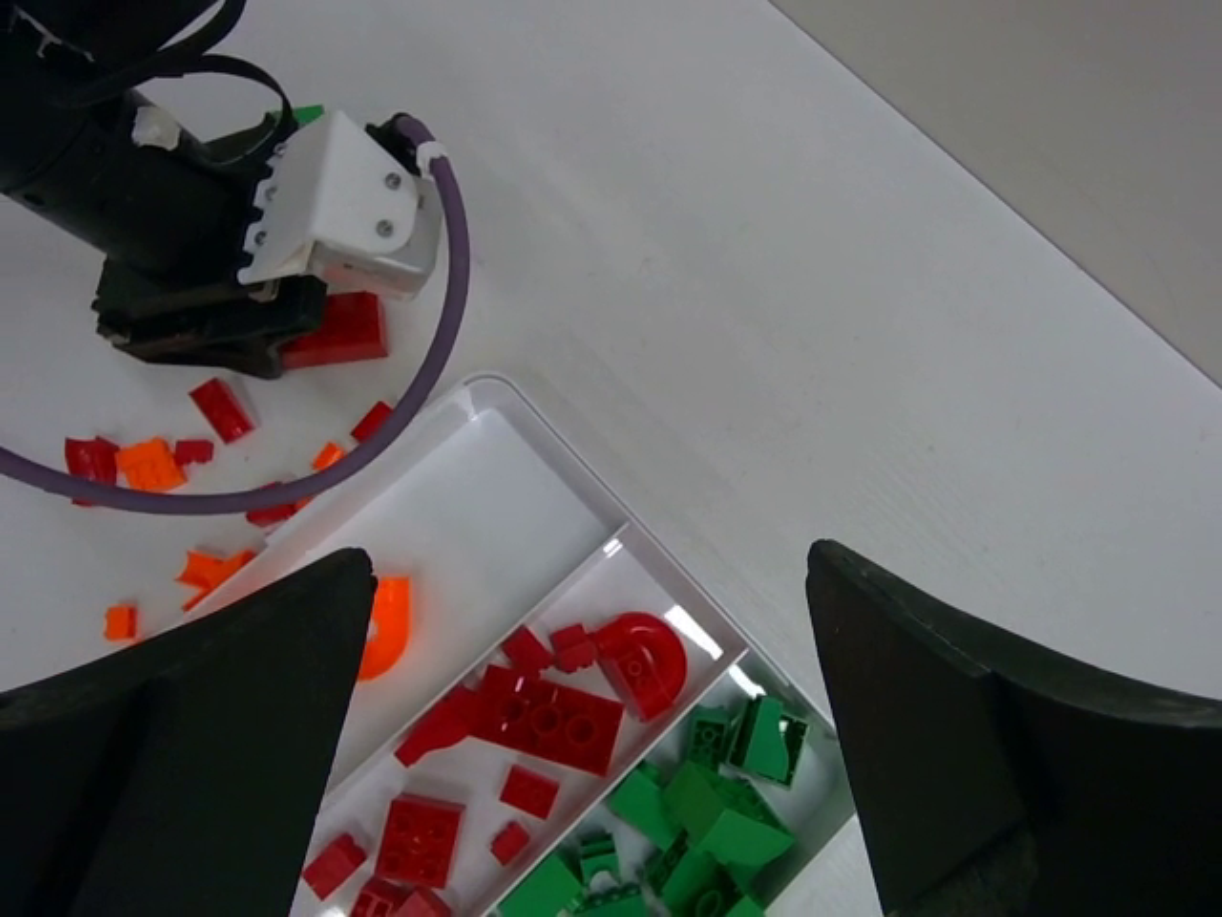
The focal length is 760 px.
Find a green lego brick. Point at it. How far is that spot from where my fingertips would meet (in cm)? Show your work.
Where the fingertips would meet: pixel (588, 561), depth ≈ 14.9 cm
Green lego brick: pixel (722, 812), depth ≈ 29.4 cm
Ahead = object depth − fingertip depth = 29.4 − 14.9 = 14.5 cm
Right of the fingertips ≈ 4.7 cm
Down from the fingertips ≈ 11.7 cm
Straight-line distance = √(ahead² + right² + down²) = √(14.5² + 4.7² + 11.7²) = 19.2 cm
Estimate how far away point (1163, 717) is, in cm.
6.2
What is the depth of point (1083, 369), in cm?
43.9
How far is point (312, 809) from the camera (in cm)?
11.9
